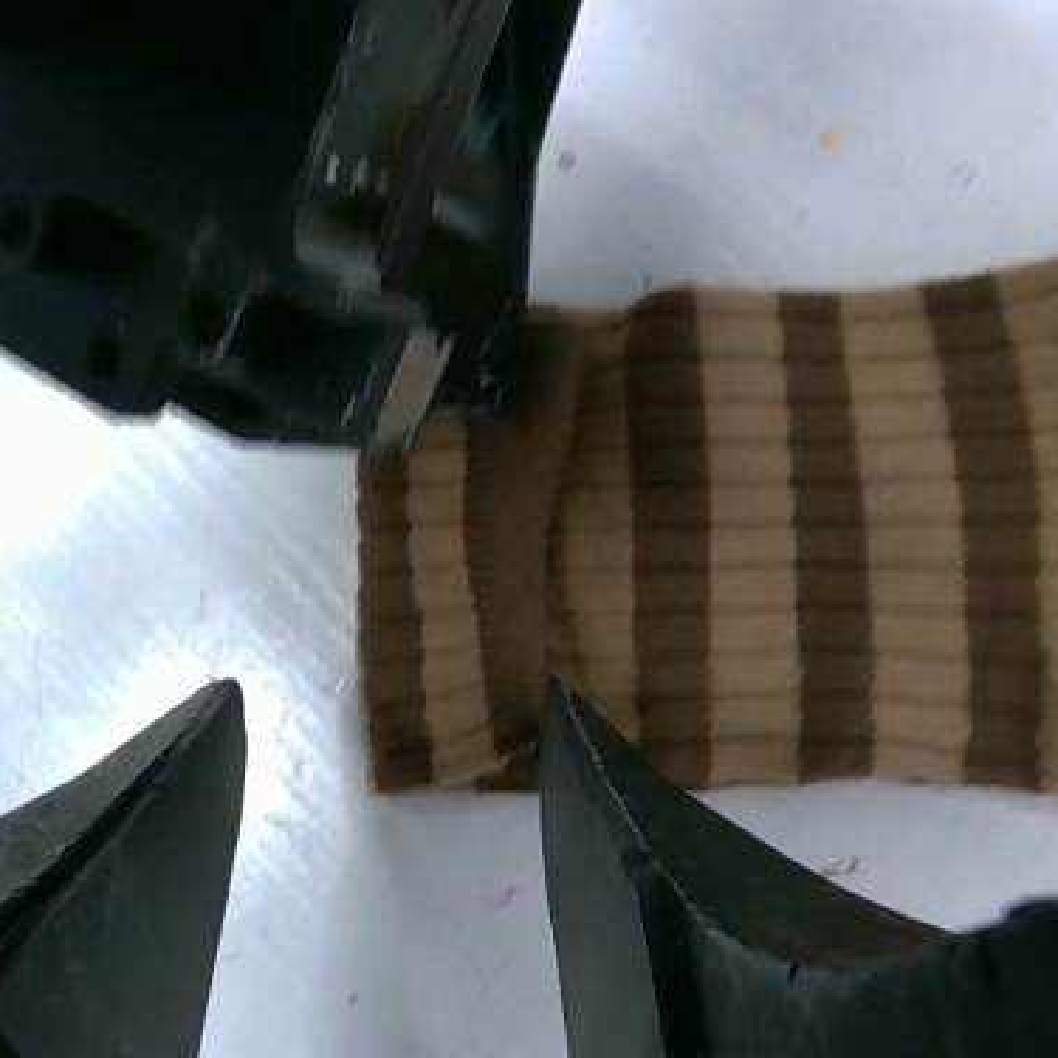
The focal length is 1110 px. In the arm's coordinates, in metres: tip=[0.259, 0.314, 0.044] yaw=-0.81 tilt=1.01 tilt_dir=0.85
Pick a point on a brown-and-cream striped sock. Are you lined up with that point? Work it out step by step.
Brown-and-cream striped sock: pixel (963, 529)
Spot straight below the gripper: (412, 716)
Gap right in the image ≈ 0.083 m
Gap up in the image ≈ 0.029 m
Image right, in the arm's axes = (cos(yaw), sin(yaw)) = (cos(-0.81), sin(-0.81)) = (0.689, -0.724)
Image up, in the arm's axes = (-sin(yaw), cos(yaw)) = (0.724, 0.689)
Move = gap right · image right + gap up · image up = 0.083 · (0.689, -0.724) + 0.029 · (0.724, 0.689) = (0.078, -0.040) m
Target = tip + move = (0.259, 0.314) + (0.078, -0.040) = (0.337, 0.274) m
Length of the move = √(0.078² + (-0.040)²) = 0.088 m
Lined up (within 0.02 m)? 0.088 ≥ 0.02, so no
